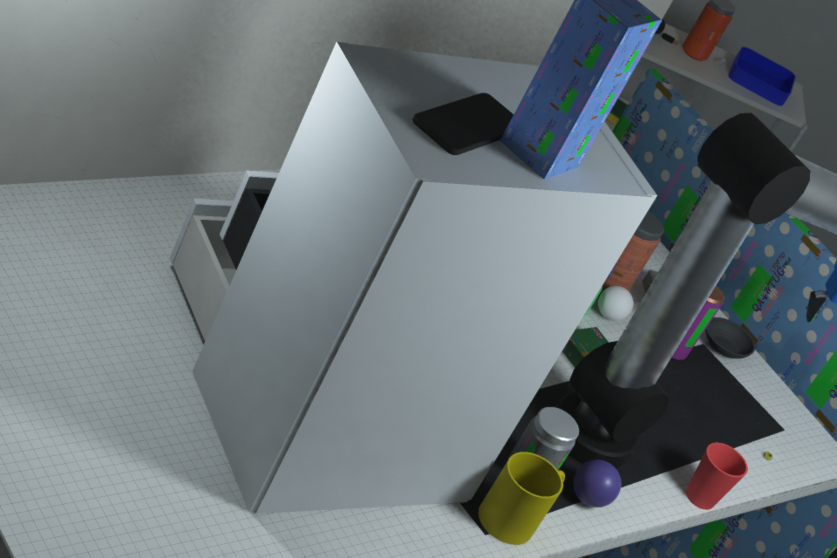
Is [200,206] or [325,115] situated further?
[200,206]

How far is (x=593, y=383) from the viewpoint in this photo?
7.825 feet

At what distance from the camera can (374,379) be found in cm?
199.1

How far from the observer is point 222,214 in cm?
233.5

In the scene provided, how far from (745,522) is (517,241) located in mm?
1266

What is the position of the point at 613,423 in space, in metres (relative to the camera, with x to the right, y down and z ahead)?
(0.275, 0.203, 2.361)

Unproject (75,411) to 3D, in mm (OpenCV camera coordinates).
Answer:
(-430, 167, 2101)

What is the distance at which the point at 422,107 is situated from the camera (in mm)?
1897

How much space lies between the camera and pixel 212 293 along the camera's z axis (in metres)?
2.255

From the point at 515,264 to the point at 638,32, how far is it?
12.34 inches

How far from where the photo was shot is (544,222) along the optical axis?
75.09 inches

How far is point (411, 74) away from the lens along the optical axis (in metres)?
1.944

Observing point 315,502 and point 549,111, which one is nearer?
point 549,111

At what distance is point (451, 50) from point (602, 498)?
0.799 m

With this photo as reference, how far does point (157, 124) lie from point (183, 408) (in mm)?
489

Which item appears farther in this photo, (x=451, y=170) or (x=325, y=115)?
(x=325, y=115)

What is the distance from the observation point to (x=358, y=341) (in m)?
1.929
